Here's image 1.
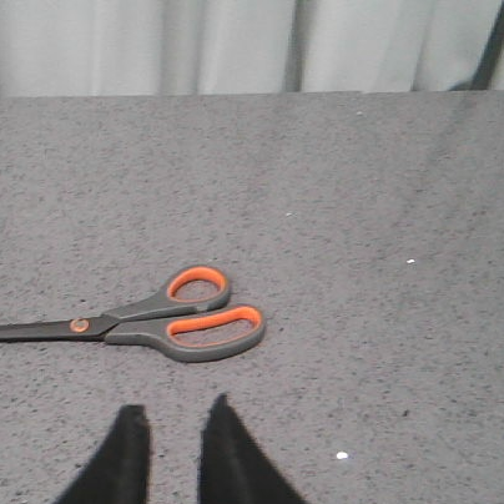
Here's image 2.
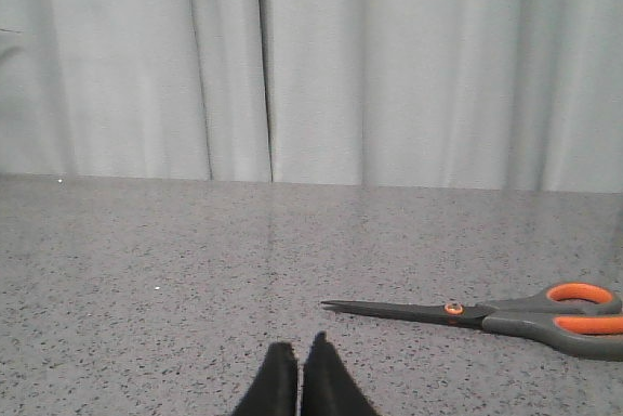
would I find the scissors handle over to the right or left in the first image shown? left
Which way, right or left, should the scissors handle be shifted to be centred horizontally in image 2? left
